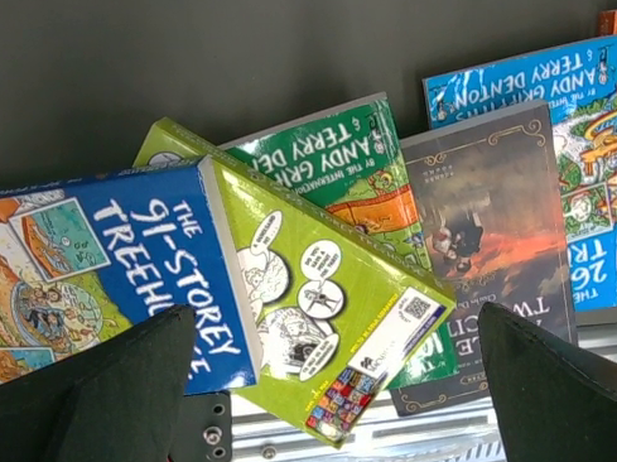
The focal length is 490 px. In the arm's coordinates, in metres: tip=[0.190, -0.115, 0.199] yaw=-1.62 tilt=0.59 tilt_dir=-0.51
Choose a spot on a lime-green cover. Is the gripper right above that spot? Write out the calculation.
Lime-green cover: pixel (343, 308)
Spot straight below the gripper: (268, 209)
Offset right in the picture: about 0.040 m
Offset up in the picture: about -0.062 m
Picture right, in the arm's axes = (cos(yaw), sin(yaw)) = (cos(-1.62), sin(-1.62)) = (-0.049, -0.999)
Picture up, in the arm's axes = (-sin(yaw), cos(yaw)) = (0.999, -0.049)
Move = offset right * picture right + offset up * picture up = 0.040 * (-0.049, -0.999) + (-0.062) * (0.999, -0.049) = (-0.064, -0.037) m
Target = tip + move = (0.190, -0.115) + (-0.064, -0.037) = (0.126, -0.152) m
Distance to move = sqrt((-0.064)^2 + (-0.037)^2) = 0.074 m
Lined up (within 0.02 m)? 0.074 >= 0.02, so no
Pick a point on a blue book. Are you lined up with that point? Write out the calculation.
Blue book: pixel (575, 75)
Spot straight below the gripper: (268, 209)
Offset right in the picture: about 0.204 m
Offset up in the picture: about 0.068 m
Picture right, in the arm's axes = (cos(yaw), sin(yaw)) = (cos(-1.62), sin(-1.62)) = (-0.049, -0.999)
Picture up, in the arm's axes = (-sin(yaw), cos(yaw)) = (0.999, -0.049)
Move = offset right * picture right + offset up * picture up = 0.204 * (-0.049, -0.999) + 0.068 * (0.999, -0.049) = (0.058, -0.207) m
Target = tip + move = (0.190, -0.115) + (0.058, -0.207) = (0.248, -0.322) m
Distance to move = sqrt(0.058^2 + (-0.207)^2) = 0.215 m
Lined up (within 0.02 m)? 0.215 >= 0.02, so no
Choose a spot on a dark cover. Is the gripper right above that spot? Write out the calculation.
Dark cover: pixel (483, 174)
Spot straight below the gripper: (268, 209)
Offset right in the picture: about 0.134 m
Offset up in the picture: about 0.010 m
Picture right, in the arm's axes = (cos(yaw), sin(yaw)) = (cos(-1.62), sin(-1.62)) = (-0.049, -0.999)
Picture up, in the arm's axes = (-sin(yaw), cos(yaw)) = (0.999, -0.049)
Move = offset right * picture right + offset up * picture up = 0.134 * (-0.049, -0.999) + 0.010 * (0.999, -0.049) = (0.003, -0.134) m
Target = tip + move = (0.190, -0.115) + (0.003, -0.134) = (0.193, -0.249) m
Distance to move = sqrt(0.003^2 + (-0.134)^2) = 0.134 m
Lined up (within 0.02 m)? 0.134 >= 0.02, so no
